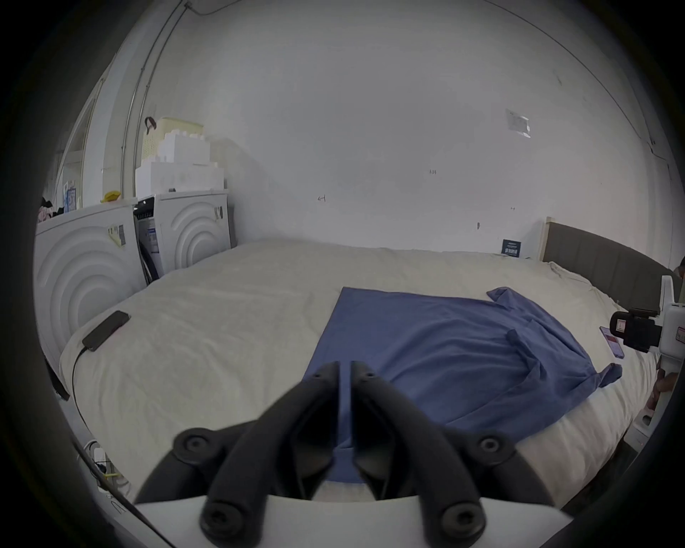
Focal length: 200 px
[INFO] pixel (320, 378) depth from viewpoint (inches): 3.4
[INFO] pixel (307, 265) rearward offset from pixel (339, 320) (inches): 12.4
[INFO] depth of pixel (498, 180) (inches): 37.1
[INFO] spatial distance pixel (213, 208) to pixel (339, 320) (inches): 40.1
[INFO] depth reading for pixel (405, 242) (inches): 45.7
